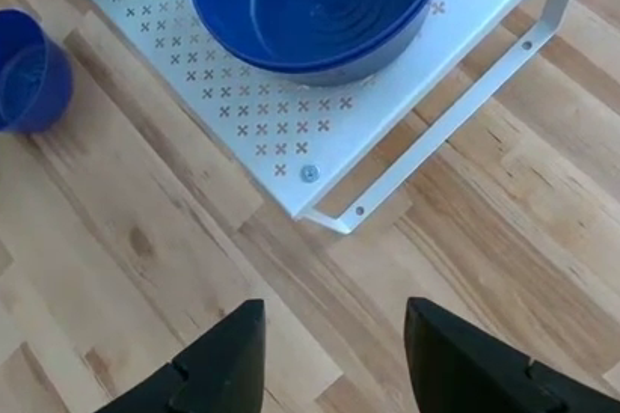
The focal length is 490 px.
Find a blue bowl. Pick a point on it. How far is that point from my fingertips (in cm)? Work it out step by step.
Where the fingertips would meet: at (342, 318), depth ≈ 10.9 cm
Blue bowl: at (317, 21), depth ≈ 24.7 cm
Ahead = object depth − fingertip depth = 24.7 − 10.9 = 13.8 cm
Right of the fingertips ≈ 0.1 cm
Down from the fingertips ≈ -12.7 cm
Total distance = √(ahead² + right² + down²) = √(13.8² + 0.1² + (-12.7)²) = 18.8 cm
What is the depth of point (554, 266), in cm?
33.4
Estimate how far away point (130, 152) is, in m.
0.45
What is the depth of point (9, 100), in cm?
50.3
